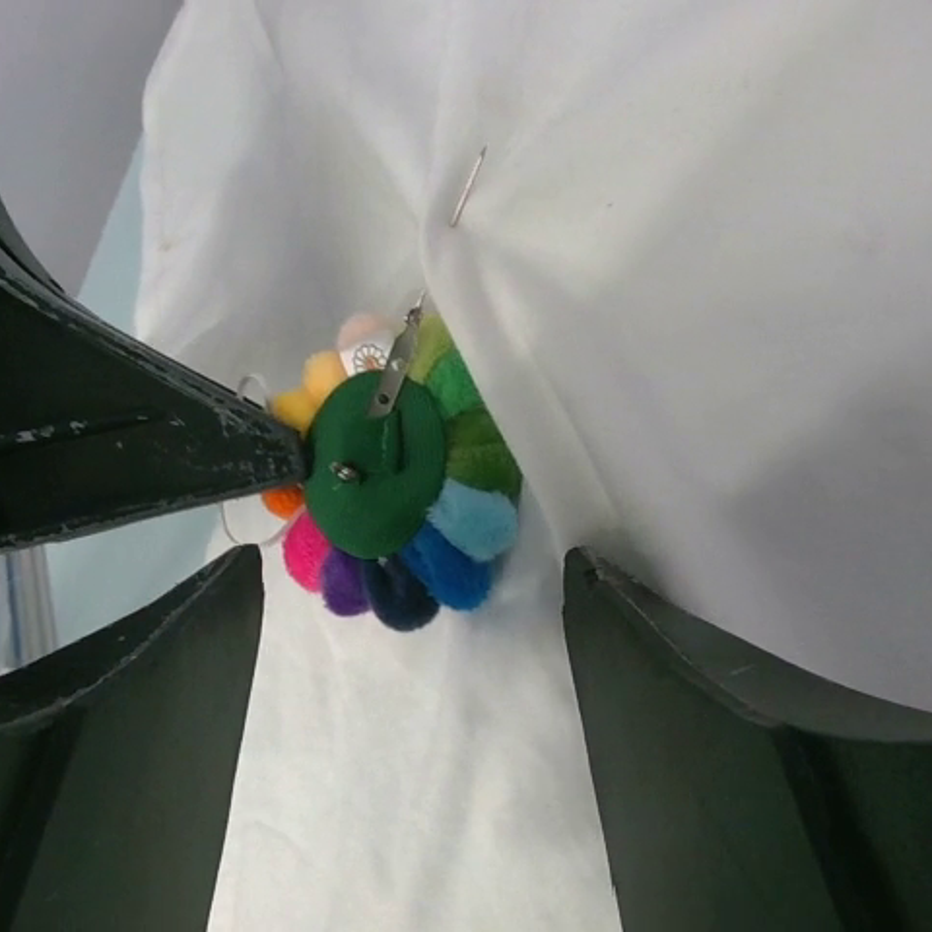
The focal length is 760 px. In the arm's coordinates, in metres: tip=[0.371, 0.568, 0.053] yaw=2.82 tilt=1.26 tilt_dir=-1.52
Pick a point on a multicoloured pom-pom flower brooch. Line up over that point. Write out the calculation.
Multicoloured pom-pom flower brooch: at (402, 515)
Where the gripper would land: (456, 560)
Offset right in the picture: about -0.009 m
Offset up in the picture: about 0.010 m
Picture right, in the arm's axes = (cos(yaw), sin(yaw)) = (cos(2.82), sin(2.82)) = (-0.949, 0.316)
Picture up, in the arm's axes = (-sin(yaw), cos(yaw)) = (-0.316, -0.949)
Move = offset right * picture right + offset up * picture up = -0.009 * (-0.949, 0.316) + 0.010 * (-0.316, -0.949) = (0.005, -0.012) m
New position = tip + move = (0.371, 0.568) + (0.005, -0.012) = (0.376, 0.556) m
Distance to move = sqrt(0.005^2 + (-0.012)^2) = 0.013 m
Lined up to begin with (within 0.02 m)? 0.013 < 0.02, so yes
